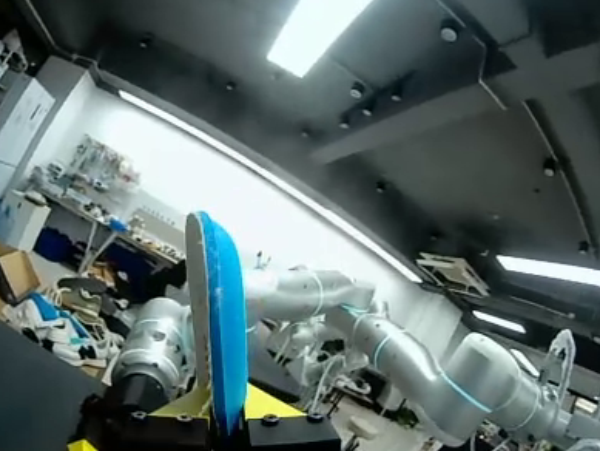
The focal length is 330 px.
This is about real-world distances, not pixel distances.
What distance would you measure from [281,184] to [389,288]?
9.034 feet

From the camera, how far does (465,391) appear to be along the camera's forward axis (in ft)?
1.400

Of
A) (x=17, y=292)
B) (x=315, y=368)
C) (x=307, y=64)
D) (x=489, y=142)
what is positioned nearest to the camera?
(x=17, y=292)

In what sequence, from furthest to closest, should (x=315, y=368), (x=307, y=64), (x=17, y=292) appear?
(x=307, y=64), (x=315, y=368), (x=17, y=292)

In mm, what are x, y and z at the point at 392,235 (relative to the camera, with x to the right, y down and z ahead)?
(1555, 135, 5317)

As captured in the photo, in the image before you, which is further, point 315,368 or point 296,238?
point 296,238

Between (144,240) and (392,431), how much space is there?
4755mm

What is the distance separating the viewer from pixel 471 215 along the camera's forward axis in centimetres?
428.3

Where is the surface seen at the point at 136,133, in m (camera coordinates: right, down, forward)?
(-2.388, -1.468, 4.367)

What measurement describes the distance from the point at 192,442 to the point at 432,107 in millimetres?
2848

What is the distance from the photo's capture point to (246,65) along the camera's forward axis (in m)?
3.651

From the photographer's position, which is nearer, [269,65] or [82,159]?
[269,65]

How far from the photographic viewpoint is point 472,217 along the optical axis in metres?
4.282

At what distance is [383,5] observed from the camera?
213.8 centimetres

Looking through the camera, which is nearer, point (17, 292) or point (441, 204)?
point (17, 292)

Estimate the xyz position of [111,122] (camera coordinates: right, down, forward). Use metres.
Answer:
(-2.762, -1.675, 4.223)

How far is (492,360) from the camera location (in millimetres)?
427

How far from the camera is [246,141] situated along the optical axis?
4447mm

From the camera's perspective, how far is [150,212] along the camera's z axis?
428.6 cm

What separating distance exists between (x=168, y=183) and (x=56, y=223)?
1.759 meters

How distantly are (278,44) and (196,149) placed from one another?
3.003 meters

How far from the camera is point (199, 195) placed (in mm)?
4650

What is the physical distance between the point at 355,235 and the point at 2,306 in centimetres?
514.7
